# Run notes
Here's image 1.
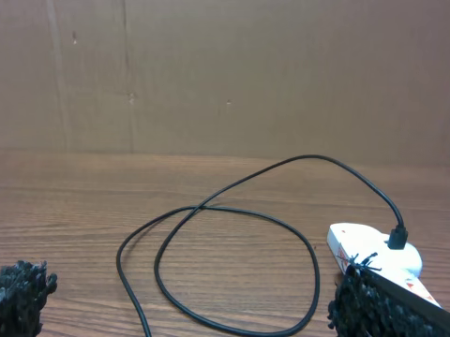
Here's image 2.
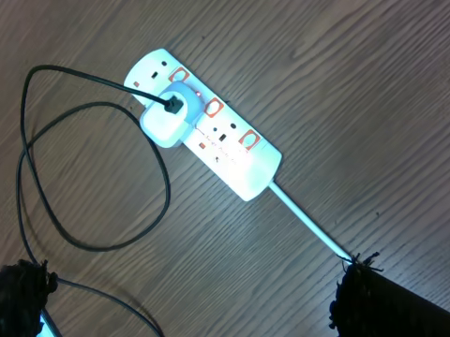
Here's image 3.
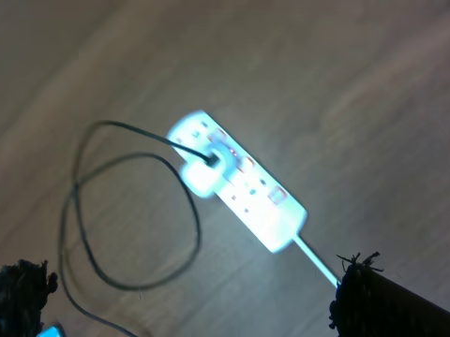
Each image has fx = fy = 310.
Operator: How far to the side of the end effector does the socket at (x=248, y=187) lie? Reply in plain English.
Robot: The left/right gap between the gripper fingers and the socket at (x=248, y=187) measures 6.3 cm to the right.
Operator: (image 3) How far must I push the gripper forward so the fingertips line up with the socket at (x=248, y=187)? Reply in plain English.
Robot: For the fingertips to be even with the socket at (x=248, y=187), the arm must advance 26.4 cm.
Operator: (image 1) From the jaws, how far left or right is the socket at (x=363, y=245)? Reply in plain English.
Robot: The TCP must translate sideways to align with the socket at (x=363, y=245), by 17.8 cm to the right.
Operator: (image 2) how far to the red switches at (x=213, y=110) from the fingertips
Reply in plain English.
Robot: Distance from the fingertips to the red switches at (x=213, y=110): 26.5 cm.
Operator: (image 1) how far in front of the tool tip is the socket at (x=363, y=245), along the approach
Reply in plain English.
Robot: Projected onto the approach axis, the distance from the fingertips to the socket at (x=363, y=245) comes to 18.7 cm.
